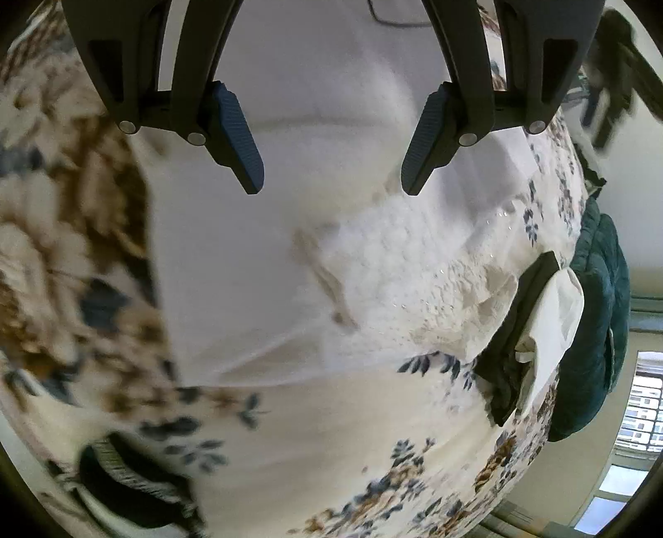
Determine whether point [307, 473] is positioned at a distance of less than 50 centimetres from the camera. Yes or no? yes
